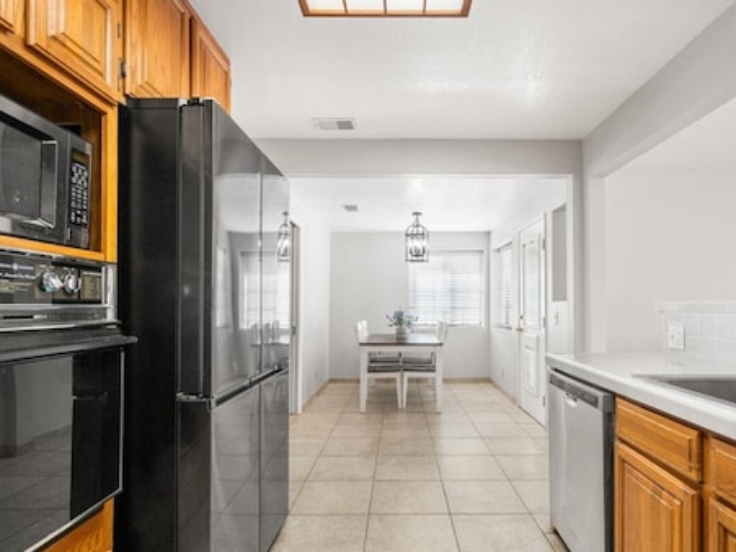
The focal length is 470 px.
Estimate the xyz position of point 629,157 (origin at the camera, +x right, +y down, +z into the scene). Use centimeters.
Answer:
(162, -73, 284)

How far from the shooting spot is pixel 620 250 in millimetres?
3683

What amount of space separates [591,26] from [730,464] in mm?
1811

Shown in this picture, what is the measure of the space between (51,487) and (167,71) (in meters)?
1.40

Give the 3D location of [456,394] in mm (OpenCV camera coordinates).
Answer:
(1182, 1579, 6144)

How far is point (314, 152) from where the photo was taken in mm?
3472

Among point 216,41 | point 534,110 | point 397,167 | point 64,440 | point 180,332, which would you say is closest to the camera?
point 64,440

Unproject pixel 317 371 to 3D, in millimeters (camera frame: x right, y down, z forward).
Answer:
(-650, 1268, 6244)

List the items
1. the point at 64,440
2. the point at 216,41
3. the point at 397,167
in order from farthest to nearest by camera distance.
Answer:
the point at 397,167 → the point at 216,41 → the point at 64,440

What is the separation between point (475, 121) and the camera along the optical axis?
3079 mm

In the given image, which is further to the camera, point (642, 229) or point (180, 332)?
point (642, 229)

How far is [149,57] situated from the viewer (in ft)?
5.52

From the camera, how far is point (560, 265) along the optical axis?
4293mm

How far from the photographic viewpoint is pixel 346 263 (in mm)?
7460

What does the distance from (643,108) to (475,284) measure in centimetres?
493

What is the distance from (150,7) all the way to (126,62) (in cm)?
30

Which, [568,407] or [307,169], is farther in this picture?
[307,169]

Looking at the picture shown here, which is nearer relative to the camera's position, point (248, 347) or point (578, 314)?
point (248, 347)

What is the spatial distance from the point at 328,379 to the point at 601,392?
576cm

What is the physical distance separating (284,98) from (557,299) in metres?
2.90

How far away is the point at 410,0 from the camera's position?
1.84 metres

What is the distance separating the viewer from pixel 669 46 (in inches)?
84.7

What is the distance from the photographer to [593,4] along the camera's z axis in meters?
1.87
